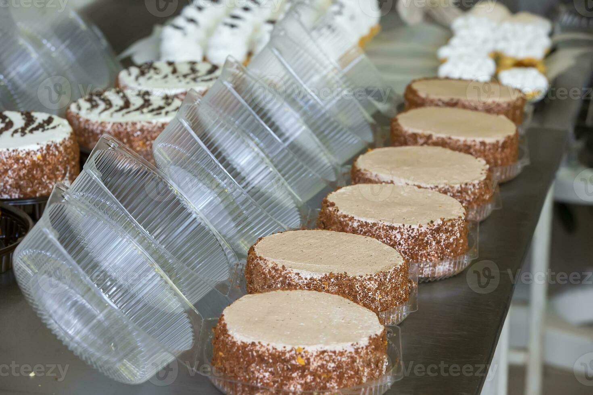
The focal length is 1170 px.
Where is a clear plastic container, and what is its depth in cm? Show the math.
Location: (103, 293)
Edges: (36, 224), (170, 360)
Size in pixels = sqrt((170 - 36)^2 + (360 - 224)^2) = 191 px
Real size ≈ 20.0 cm
Distance from the camera = focal length * real size / size in pixels = 1170 * 20.0 / 191 = 122.5 cm
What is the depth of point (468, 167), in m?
1.705
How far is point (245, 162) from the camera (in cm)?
154.8
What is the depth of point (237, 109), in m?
1.634
